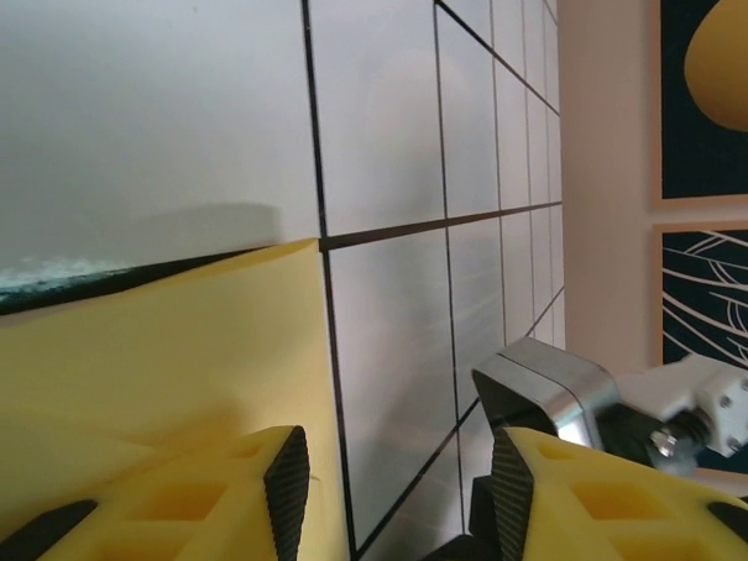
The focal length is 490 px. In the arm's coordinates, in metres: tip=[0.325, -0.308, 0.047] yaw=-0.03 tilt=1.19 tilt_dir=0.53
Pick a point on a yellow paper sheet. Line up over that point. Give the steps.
Yellow paper sheet: pixel (191, 360)
Where the gripper would land: (250, 427)
Error right in the image ≈ -0.018 m
Error up in the image ≈ 0.017 m
Image right, in the arm's axes = (cos(yaw), sin(yaw)) = (cos(-0.03), sin(-0.03)) = (1.000, -0.030)
Image up, in the arm's axes = (-sin(yaw), cos(yaw)) = (0.030, 1.000)
Move = error right · image right + error up · image up = -0.018 · (1.000, -0.030) + 0.017 · (0.030, 1.000) = (-0.017, 0.018) m
New position = tip + move = (0.325, -0.308) + (-0.017, 0.018) = (0.308, -0.290) m
Length of the move = √((-0.017)² + 0.018²) = 0.025 m
Lined up already (within 0.02 m)? 0.025 ≥ 0.02, so no
